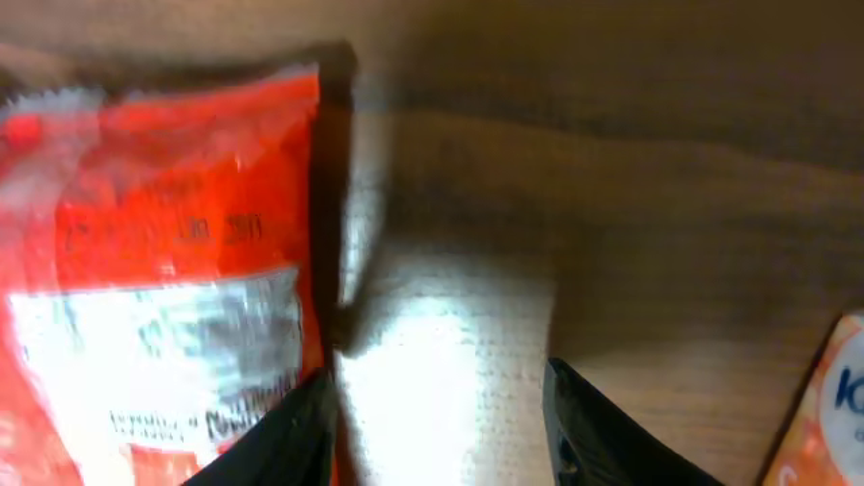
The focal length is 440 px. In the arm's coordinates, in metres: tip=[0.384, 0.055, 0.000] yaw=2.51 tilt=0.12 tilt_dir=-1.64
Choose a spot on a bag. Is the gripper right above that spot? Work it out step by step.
Bag: pixel (162, 270)
Spot straight below the gripper: (430, 372)
Offset right in the image ≈ -0.039 m
Offset up in the image ≈ 0.037 m
Image right, in the arm's axes = (cos(yaw), sin(yaw)) = (cos(2.51), sin(2.51)) = (-0.807, 0.590)
Image up, in the arm's axes = (-sin(yaw), cos(yaw)) = (-0.590, -0.807)
Move = offset right × image right + offset up × image up = -0.039 × (-0.807, 0.590) + 0.037 × (-0.590, -0.807) = (0.010, -0.053) m
Target = tip + move = (0.384, 0.055) + (0.010, -0.053) = (0.394, 0.002) m
Distance to move = √(0.010² + (-0.053)²) = 0.054 m
Lined up (within 0.02 m)? 0.054 ≥ 0.02, so no
